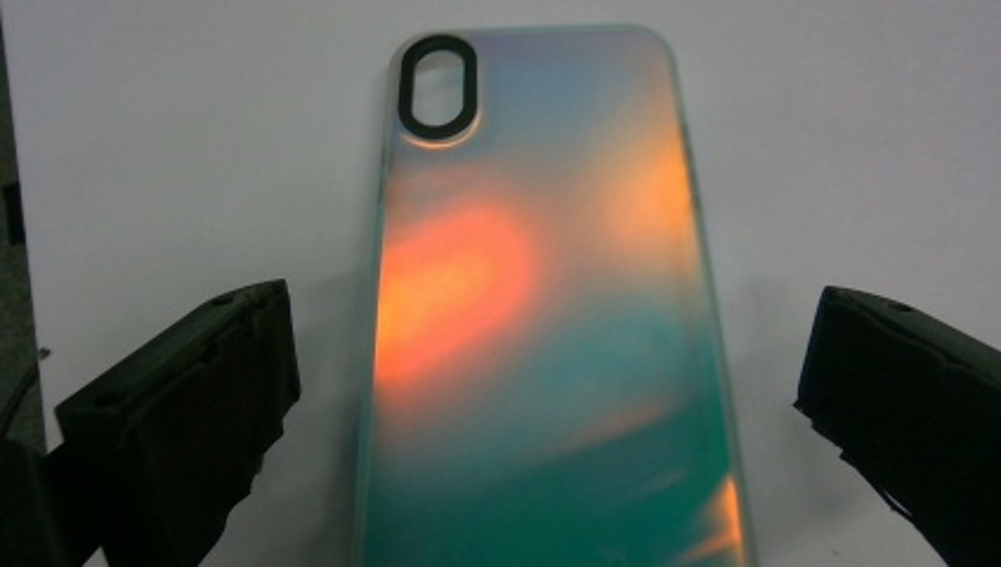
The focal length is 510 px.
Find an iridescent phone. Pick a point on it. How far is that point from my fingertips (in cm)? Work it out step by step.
Where the fingertips would meet: pixel (544, 318), depth ≈ 11.4 cm
Iridescent phone: pixel (551, 454), depth ≈ 10.9 cm
Forward = object depth - fingertip depth = 10.9 - 11.4 = -0.5 cm
Right of the fingertips ≈ 0.1 cm
Down from the fingertips ≈ 2.9 cm
Distance = √(forward² + right² + down²) = √((-0.5)² + 0.1² + 2.9²) = 2.9 cm
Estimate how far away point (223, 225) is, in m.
0.129
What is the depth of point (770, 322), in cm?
11.9
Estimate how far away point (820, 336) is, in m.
0.083
